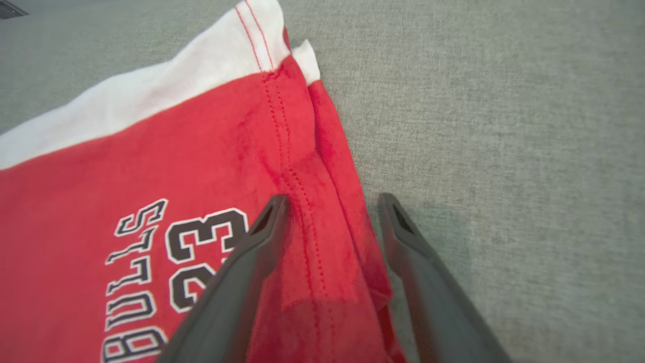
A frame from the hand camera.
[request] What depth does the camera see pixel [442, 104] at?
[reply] Around 10.4 cm.
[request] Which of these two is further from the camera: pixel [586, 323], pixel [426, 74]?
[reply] Pixel [426, 74].
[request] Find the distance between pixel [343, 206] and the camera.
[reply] Around 9.8 cm.
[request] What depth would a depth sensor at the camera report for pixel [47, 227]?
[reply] Around 11.5 cm.
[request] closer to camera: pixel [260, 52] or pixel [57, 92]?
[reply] Pixel [260, 52].
